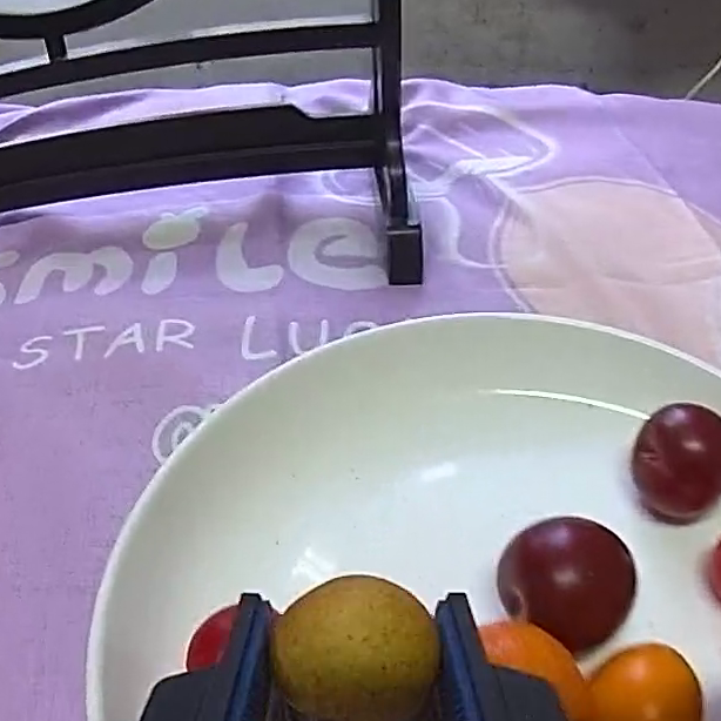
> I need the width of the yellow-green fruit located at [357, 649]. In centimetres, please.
2.6 cm
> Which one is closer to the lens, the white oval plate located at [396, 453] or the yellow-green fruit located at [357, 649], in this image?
the yellow-green fruit
